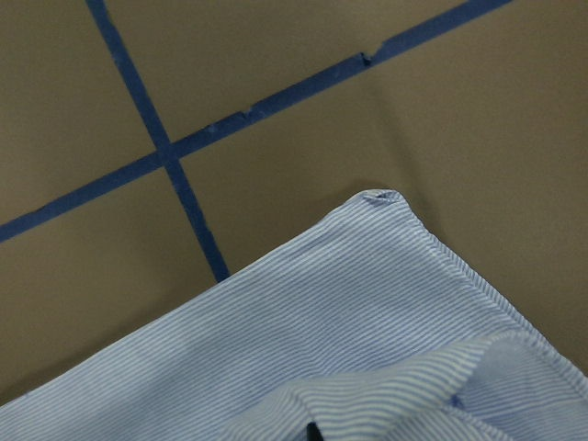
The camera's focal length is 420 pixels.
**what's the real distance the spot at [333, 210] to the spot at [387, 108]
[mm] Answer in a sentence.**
As the crow flies, the spot at [333, 210] to the spot at [387, 108] is 61mm.

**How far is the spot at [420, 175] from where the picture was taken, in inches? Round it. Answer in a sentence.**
In this image, the depth of the spot at [420, 175] is roughly 9in.

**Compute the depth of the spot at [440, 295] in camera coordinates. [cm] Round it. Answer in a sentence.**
From the viewpoint of this photo, the spot at [440, 295] is 23cm away.

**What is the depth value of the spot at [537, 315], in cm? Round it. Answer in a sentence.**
The estimated depth of the spot at [537, 315] from the camera is 23cm.

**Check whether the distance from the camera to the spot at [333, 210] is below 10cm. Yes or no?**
No.

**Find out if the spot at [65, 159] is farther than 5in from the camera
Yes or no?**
Yes.

